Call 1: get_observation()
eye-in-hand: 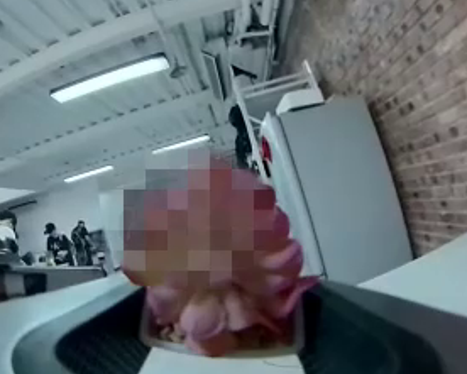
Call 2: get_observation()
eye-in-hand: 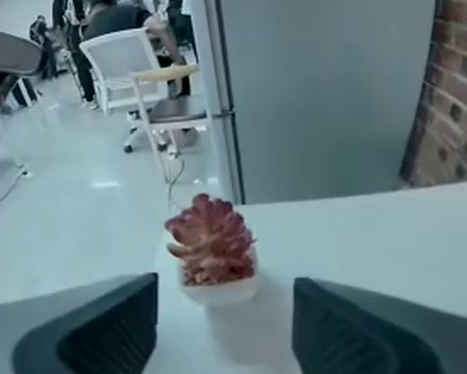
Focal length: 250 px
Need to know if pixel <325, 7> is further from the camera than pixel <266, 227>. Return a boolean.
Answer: True
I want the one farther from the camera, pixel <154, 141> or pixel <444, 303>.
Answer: Pixel <154, 141>
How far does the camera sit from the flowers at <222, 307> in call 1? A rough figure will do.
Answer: ~8 centimetres
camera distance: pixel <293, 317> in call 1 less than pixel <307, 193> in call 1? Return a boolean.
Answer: True
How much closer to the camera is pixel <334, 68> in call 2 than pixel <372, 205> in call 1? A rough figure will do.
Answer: 71 centimetres
